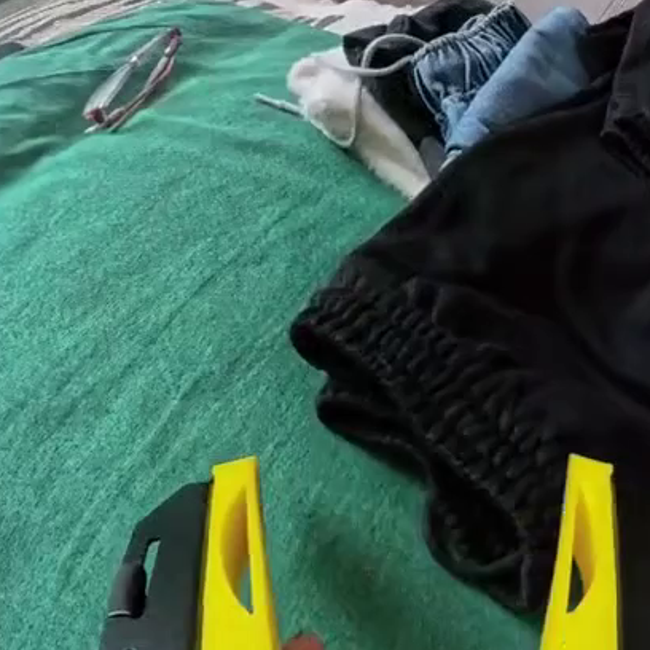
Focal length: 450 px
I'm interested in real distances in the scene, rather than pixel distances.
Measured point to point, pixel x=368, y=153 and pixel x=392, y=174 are 2.8 cm apart.
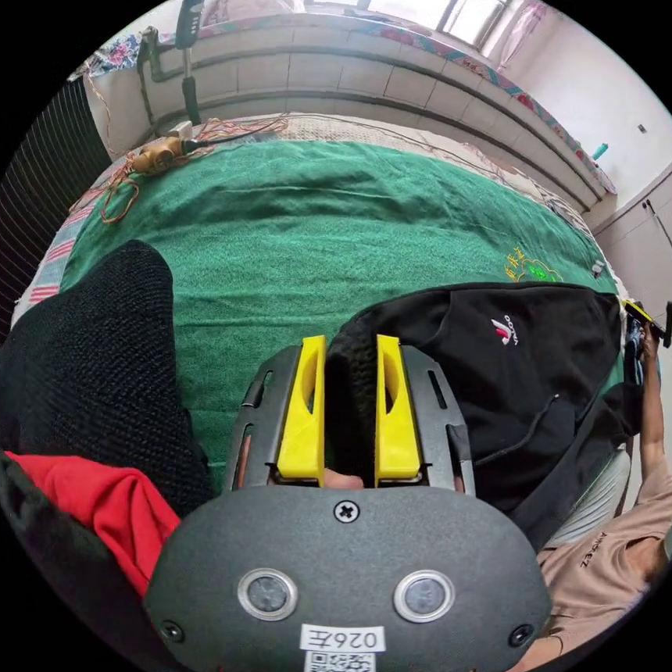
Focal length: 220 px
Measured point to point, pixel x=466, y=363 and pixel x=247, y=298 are 25.5 cm apart.
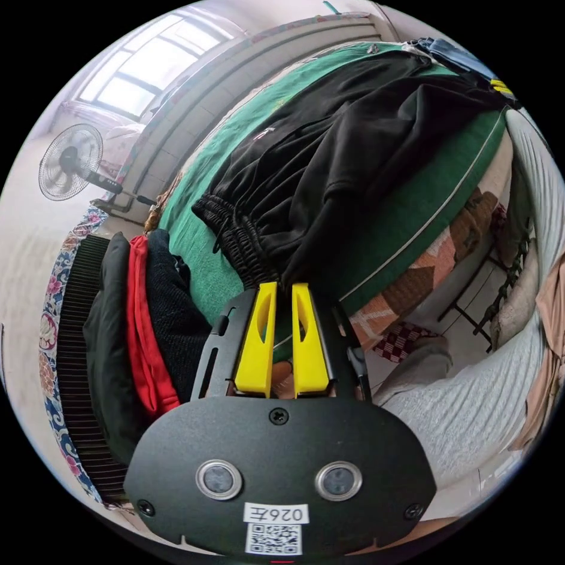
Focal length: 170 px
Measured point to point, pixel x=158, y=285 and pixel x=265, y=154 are 29.2 cm apart.
